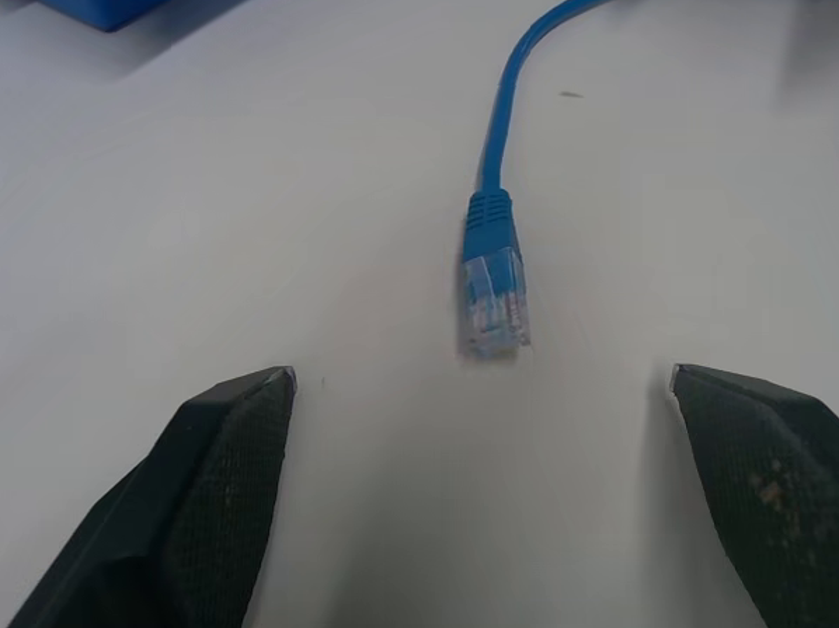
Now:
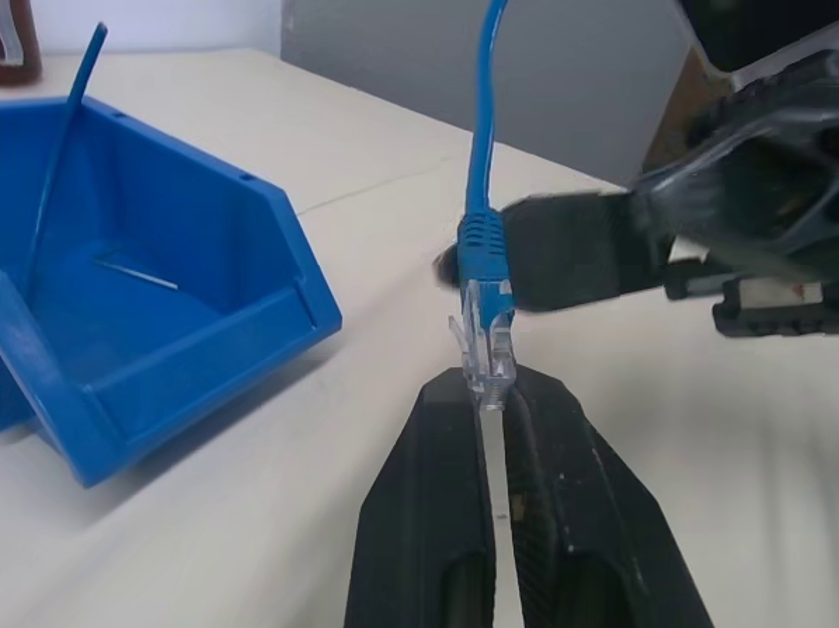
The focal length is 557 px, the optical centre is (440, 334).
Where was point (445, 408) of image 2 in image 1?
on the gripper
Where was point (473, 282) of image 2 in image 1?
moved
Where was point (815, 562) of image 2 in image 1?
out of view
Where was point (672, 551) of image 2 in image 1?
on the gripper
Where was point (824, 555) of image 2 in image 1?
out of view
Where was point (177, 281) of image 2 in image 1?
out of view
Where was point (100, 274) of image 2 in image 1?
out of view
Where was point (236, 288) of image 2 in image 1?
out of view
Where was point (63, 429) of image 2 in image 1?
out of view
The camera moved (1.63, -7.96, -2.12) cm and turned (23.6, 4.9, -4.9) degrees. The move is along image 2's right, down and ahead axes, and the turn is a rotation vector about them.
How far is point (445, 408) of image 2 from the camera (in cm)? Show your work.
Match in image 1: it moves with the camera, so can't triangulate
Depth by eye ≈ 7.7 cm
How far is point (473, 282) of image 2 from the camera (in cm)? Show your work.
Match in image 1: it moved, so can't triangulate
Depth by eye ≈ 9.7 cm
